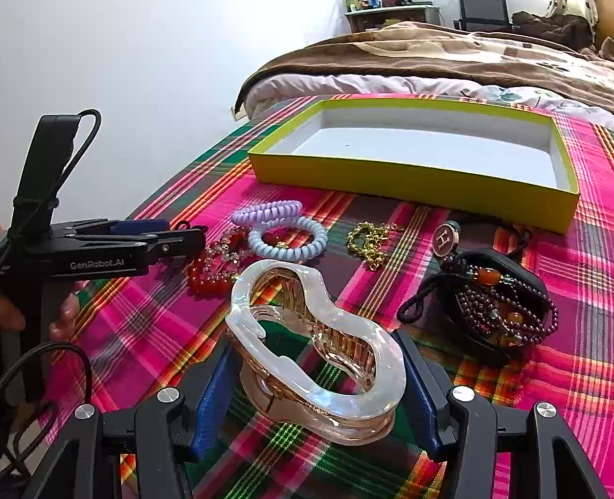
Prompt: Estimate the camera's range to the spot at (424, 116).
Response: 29.4 cm.

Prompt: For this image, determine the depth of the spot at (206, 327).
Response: 17.8 cm.

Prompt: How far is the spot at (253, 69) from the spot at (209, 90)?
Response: 34.6 cm.

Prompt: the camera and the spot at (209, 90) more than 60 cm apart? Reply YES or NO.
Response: YES.

